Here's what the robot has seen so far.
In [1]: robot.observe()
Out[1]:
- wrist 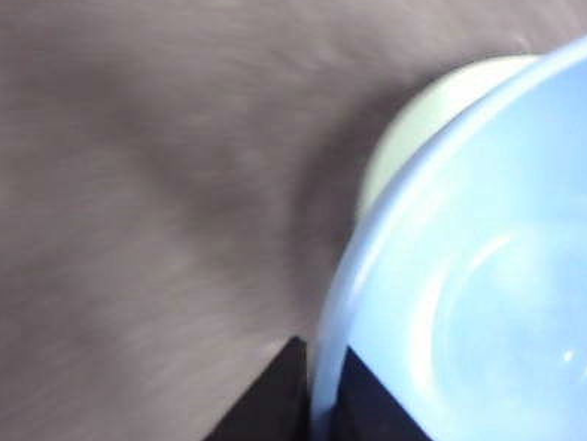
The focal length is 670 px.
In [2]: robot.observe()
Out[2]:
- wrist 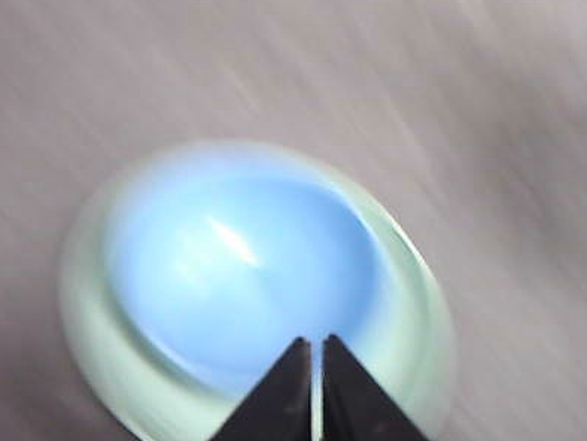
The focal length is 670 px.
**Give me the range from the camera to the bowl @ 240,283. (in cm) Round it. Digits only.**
40

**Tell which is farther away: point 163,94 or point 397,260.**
point 163,94

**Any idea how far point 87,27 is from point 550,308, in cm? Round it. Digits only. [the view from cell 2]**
40

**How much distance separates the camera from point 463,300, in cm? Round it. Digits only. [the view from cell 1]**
16

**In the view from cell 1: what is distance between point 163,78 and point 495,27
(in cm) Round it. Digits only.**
18

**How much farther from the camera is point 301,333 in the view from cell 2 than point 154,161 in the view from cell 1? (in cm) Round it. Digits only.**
7

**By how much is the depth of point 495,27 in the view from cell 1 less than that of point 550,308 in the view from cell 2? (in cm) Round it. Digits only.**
7

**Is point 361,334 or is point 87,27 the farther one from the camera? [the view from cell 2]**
point 87,27

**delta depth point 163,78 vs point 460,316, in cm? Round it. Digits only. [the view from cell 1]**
16

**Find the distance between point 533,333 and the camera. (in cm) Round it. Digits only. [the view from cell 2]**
42

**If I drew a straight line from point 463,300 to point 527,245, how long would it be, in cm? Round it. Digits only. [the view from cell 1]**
2

